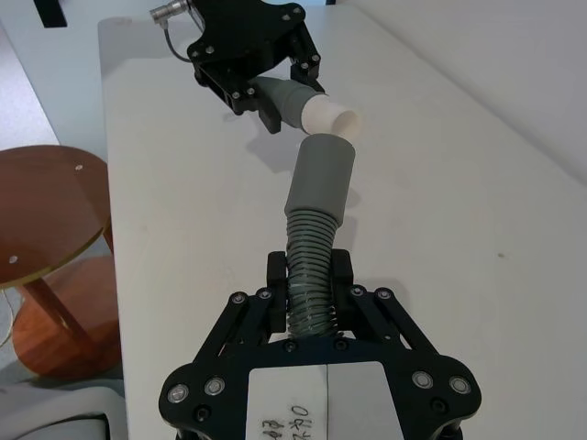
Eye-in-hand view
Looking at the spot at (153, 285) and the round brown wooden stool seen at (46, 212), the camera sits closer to the spot at (153, 285).
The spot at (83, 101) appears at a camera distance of 137.8 cm.
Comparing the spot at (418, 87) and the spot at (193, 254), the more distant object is the spot at (418, 87).
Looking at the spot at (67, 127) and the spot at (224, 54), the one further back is the spot at (67, 127).
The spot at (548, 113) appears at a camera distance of 45.3 cm.
